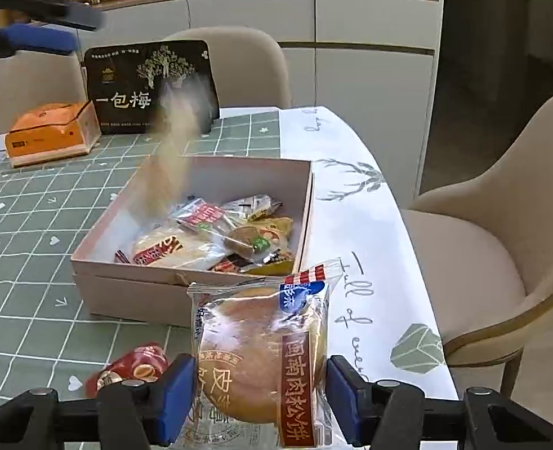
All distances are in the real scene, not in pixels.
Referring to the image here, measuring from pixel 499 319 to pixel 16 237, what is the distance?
2.635 ft

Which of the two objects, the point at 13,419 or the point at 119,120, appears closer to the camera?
the point at 13,419

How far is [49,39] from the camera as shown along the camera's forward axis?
8.40 inches

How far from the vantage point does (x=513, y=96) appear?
2572 millimetres

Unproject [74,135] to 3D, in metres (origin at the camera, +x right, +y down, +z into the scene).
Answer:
(-0.323, -0.150, 0.611)

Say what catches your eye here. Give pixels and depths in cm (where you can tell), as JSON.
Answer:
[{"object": "blurred snack", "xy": [169, 149]}, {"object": "checked worktop", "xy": [17, 251], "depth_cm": 43.9}, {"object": "snack-filled box", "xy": [192, 228], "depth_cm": 40.9}, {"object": "clear-wrapped round pastry", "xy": [259, 364]}]

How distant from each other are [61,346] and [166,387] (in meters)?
0.295

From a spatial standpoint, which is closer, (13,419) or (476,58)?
(13,419)

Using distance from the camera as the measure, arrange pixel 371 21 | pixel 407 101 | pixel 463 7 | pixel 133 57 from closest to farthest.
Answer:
pixel 133 57 < pixel 371 21 < pixel 407 101 < pixel 463 7

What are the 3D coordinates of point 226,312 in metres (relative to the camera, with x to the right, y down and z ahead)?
(-0.017, 0.029, 0.135)

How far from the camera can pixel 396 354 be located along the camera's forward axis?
12.23 inches

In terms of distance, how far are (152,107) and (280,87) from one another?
386 millimetres

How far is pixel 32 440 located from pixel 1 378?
0.327m

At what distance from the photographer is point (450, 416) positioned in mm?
82

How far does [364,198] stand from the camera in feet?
1.626

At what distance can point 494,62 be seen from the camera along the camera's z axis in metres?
2.533

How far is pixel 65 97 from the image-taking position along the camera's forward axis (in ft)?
4.144

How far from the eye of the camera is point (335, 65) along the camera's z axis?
132.9cm
